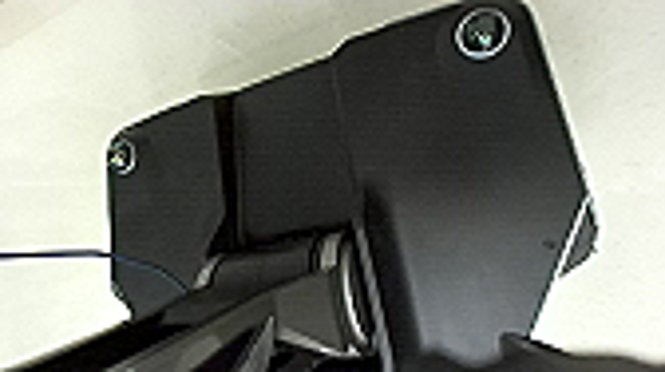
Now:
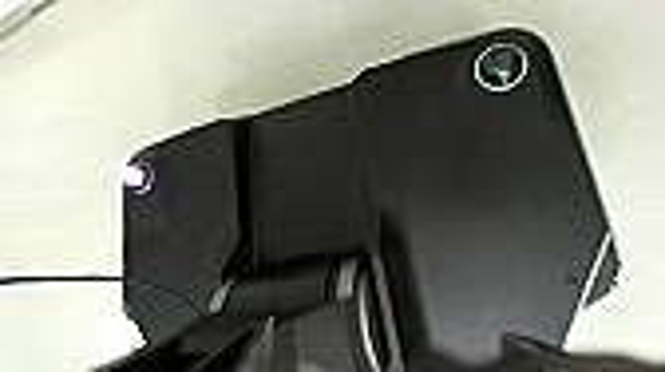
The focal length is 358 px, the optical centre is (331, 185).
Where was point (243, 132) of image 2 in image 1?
[226, 108]
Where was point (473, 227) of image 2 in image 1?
[455, 197]
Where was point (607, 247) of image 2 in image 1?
[584, 213]
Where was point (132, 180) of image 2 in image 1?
[115, 160]
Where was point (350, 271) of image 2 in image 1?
[334, 242]
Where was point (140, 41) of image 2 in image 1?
[119, 18]
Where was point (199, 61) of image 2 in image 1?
[181, 38]
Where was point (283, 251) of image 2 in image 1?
[269, 227]
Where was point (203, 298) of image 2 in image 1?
[189, 274]
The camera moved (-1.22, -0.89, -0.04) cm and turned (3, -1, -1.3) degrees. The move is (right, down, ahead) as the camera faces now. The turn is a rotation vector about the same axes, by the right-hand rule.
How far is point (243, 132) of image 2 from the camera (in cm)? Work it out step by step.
Same point in image 1: (226, 108)
Lens distortion: small
Without the rotation = (226, 108) rotated by (-3, 1, 1.3) degrees = (235, 125)
Parallax in x = 235 - 243 = -8 px, too small to triangulate
Depth ≈ 54.7 cm
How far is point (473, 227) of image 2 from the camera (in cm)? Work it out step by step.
Same point in image 1: (455, 197)
Lens distortion: small
Without the rotation = (455, 197) rotated by (-3, 1, 1.3) degrees = (462, 219)
Parallax in x = 462 - 473 = -11 px
Pixels from centre = 462 - 331 = 131 px
Depth = (focal length × move right - pixels from centre × move ahead) / parallax = (358 × (-1.22) - 131 × (-0.04)) / (-11) = (-436.76 - (-5.24)) / (-11) = -431.52 / (-11) = 39.2 cm
